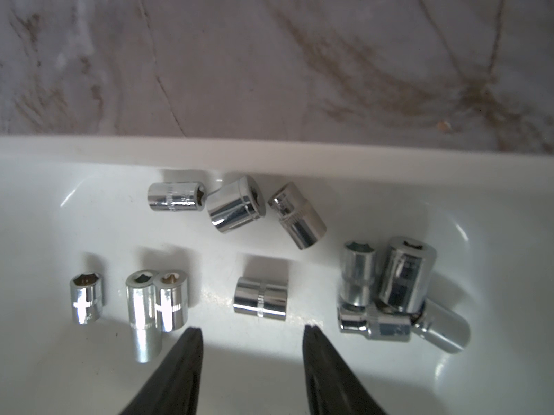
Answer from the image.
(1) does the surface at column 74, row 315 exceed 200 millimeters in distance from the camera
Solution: No
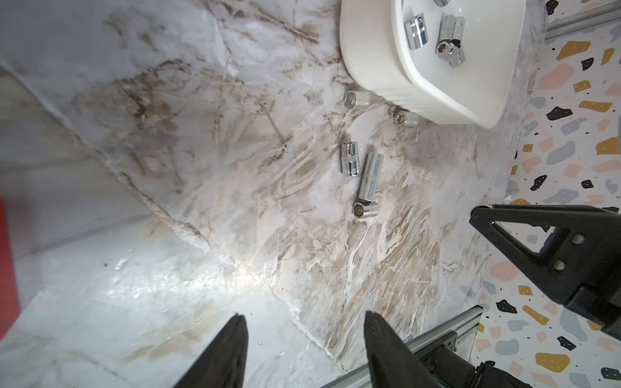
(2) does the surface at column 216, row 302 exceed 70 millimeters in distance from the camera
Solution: Yes
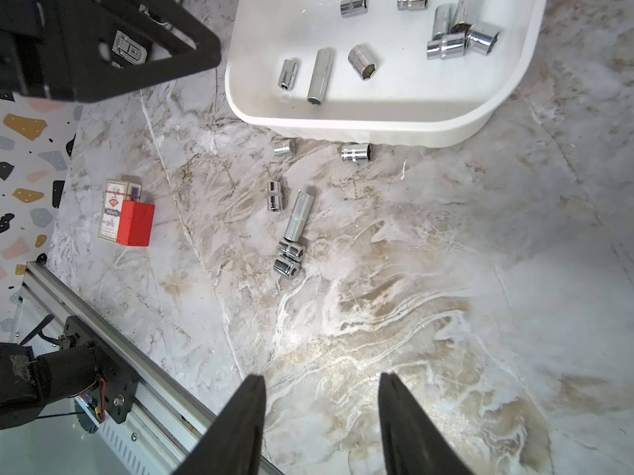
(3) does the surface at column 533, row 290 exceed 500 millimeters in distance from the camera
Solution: No
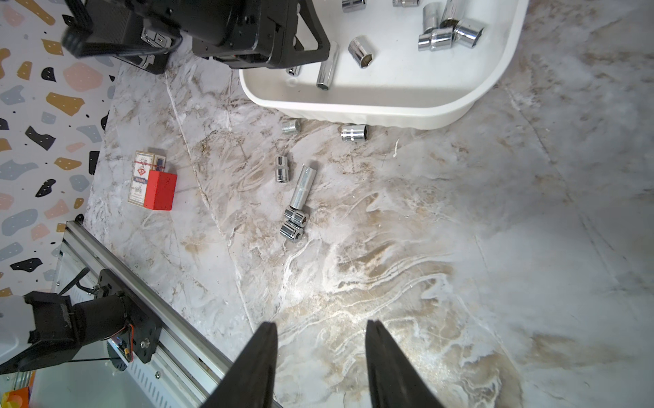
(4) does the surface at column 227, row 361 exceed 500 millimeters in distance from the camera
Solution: No
